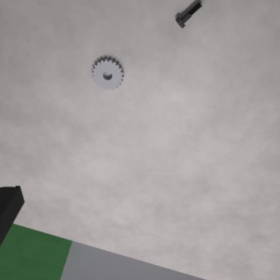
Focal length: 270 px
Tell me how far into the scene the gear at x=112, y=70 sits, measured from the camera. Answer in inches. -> 14.7
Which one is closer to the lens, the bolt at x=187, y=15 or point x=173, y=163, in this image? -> bolt at x=187, y=15
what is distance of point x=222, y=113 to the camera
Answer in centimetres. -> 40.7
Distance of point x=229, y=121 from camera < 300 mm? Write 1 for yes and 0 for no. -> 0
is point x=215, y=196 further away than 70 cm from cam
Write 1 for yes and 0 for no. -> 0
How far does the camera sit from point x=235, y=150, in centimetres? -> 44.0
